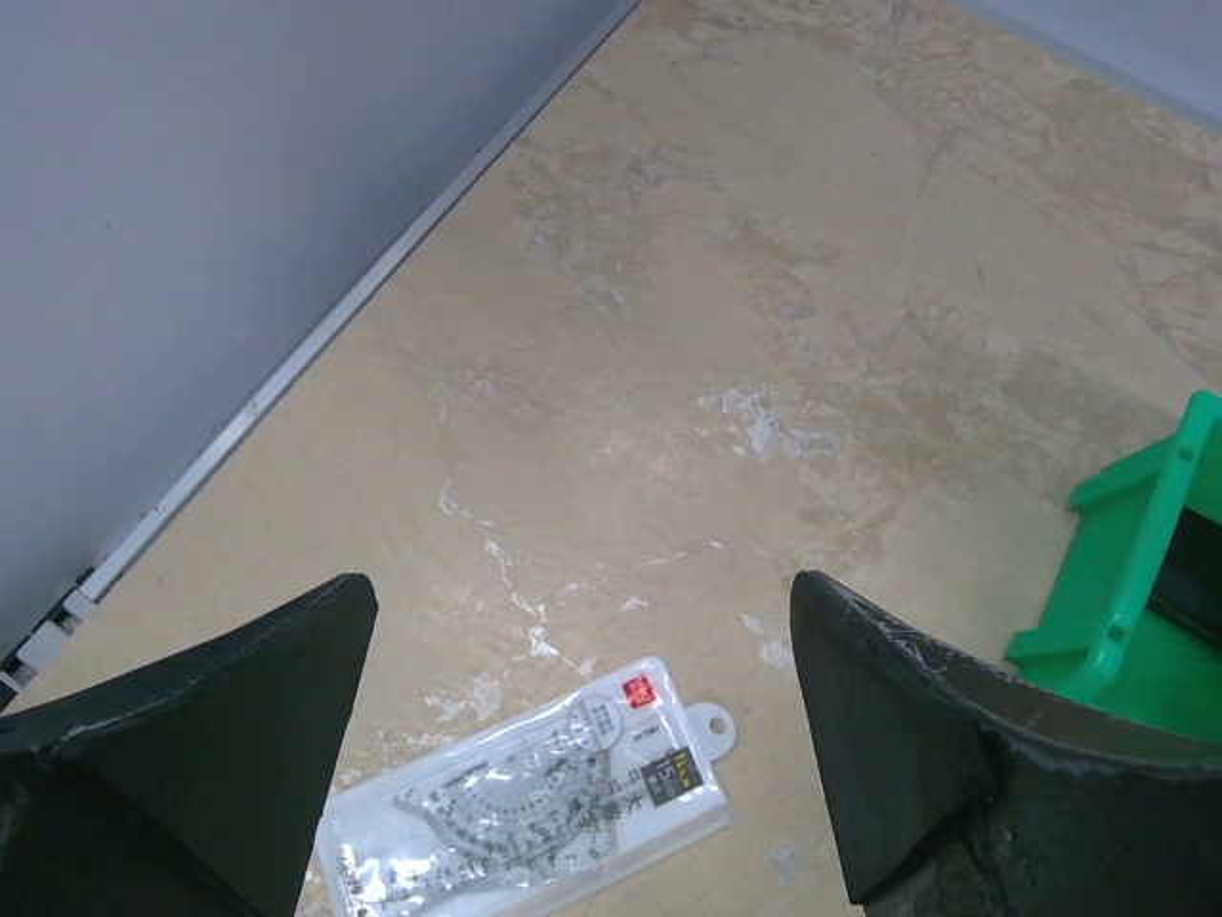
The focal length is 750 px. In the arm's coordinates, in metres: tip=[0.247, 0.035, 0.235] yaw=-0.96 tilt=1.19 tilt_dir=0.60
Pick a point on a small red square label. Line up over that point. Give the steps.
Small red square label: pixel (638, 688)
Going straight down, the gripper lands at: (588, 681)
Gap right in the image ≈ 0.023 m
Gap up in the image ≈ -0.004 m
Image right, in the arm's axes = (cos(yaw), sin(yaw)) = (cos(-0.96), sin(-0.96)) = (0.574, -0.819)
Image up, in the arm's axes = (-sin(yaw), cos(yaw)) = (0.819, 0.574)
Move = gap right × image right + gap up × image up = 0.023 × (0.574, -0.819) + (-0.004) × (0.819, 0.574) = (0.010, -0.021) m
New position = tip + move = (0.247, 0.035) + (0.010, -0.021) = (0.257, 0.014) m
Distance to move = √(0.010² + (-0.021)²) = 0.023 m
Lined up to begin with (within 0.02 m)? 0.023 ≥ 0.02, so no
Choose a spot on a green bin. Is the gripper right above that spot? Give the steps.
Green bin: pixel (1100, 650)
Going straight down, the gripper lands at: (588, 681)
Gap right in the image ≈ 0.201 m
Gap up in the image ≈ 0.005 m
Image right, in the arm's axes = (cos(yaw), sin(yaw)) = (cos(-0.96), sin(-0.96)) = (0.574, -0.819)
Image up, in the arm's axes = (-sin(yaw), cos(yaw)) = (0.819, 0.574)
Move = gap right × image right + gap up × image up = 0.201 × (0.574, -0.819) + 0.005 × (0.819, 0.574) = (0.119, -0.162) m
New position = tip + move = (0.247, 0.035) + (0.119, -0.162) = (0.366, -0.127) m
Distance to move = √(0.119² + (-0.162)²) = 0.201 m
Lined up (within 0.02 m)? 0.201 ≥ 0.02, so no
